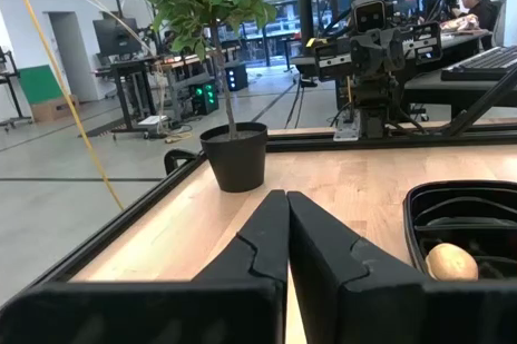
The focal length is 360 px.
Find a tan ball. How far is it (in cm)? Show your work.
Pixel: (450, 264)
Endpoints: (425, 261), (476, 261)
Apparent size = 476 - 425 = 51 px
True size ≈ 4.5 cm
Distance from the camera = focal length × true size / apparent size = 360 × 4.5 / 51 = 31.8 cm
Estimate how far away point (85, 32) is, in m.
6.136
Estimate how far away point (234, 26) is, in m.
0.587
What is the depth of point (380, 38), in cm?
52.9
